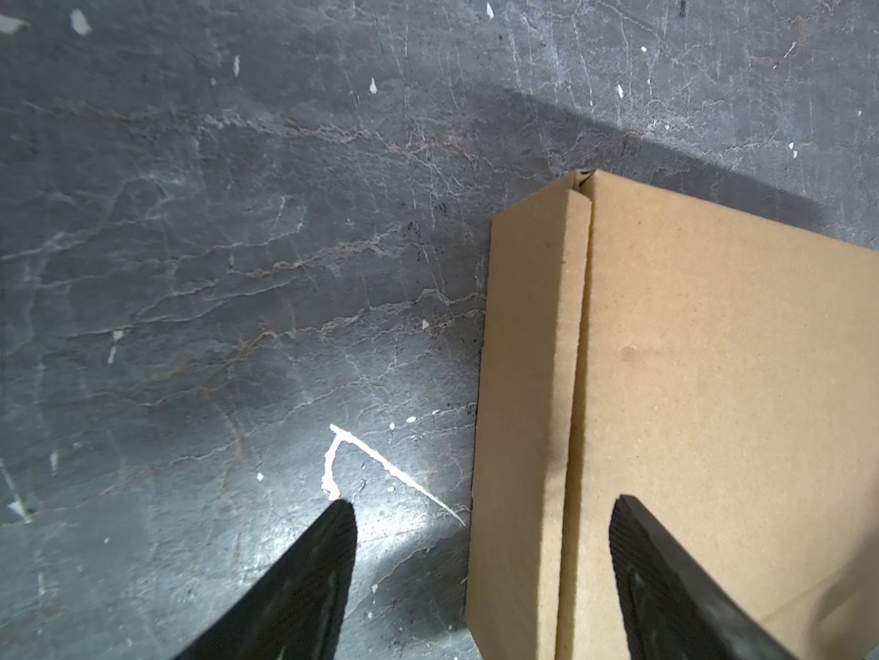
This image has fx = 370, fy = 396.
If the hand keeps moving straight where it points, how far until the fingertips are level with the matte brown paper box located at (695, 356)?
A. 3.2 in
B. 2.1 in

B

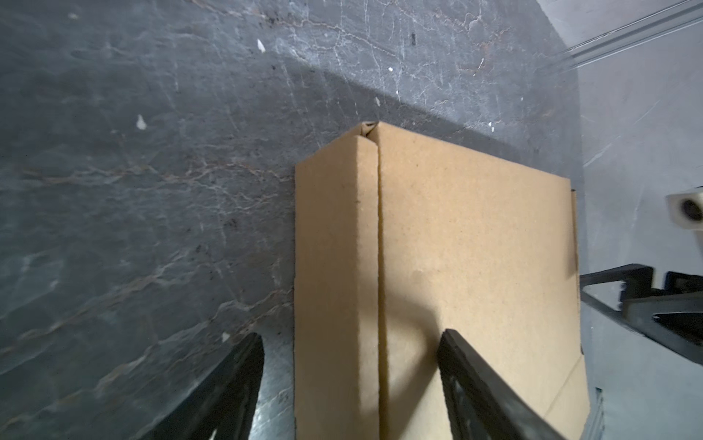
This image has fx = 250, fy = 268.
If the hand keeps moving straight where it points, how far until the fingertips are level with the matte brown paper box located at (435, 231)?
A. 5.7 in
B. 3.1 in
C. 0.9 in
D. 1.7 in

C

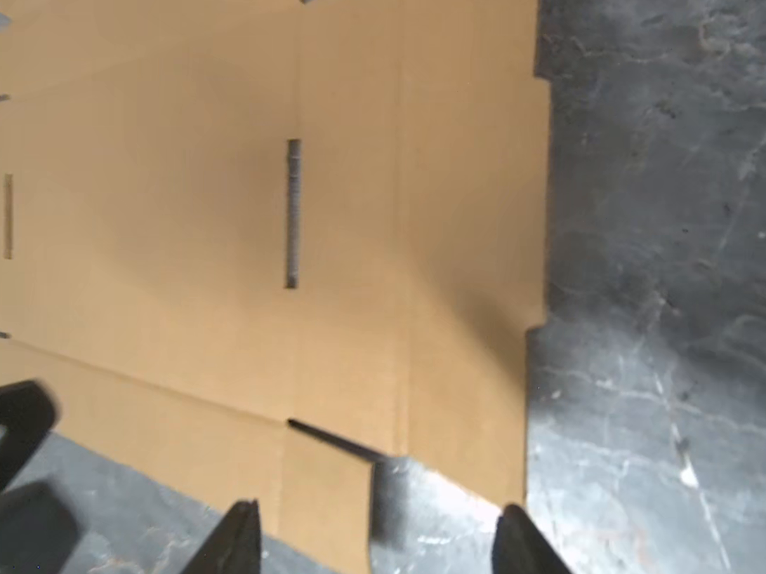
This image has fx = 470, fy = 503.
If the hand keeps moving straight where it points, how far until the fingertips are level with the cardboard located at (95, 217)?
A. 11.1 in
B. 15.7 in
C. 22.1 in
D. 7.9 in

D

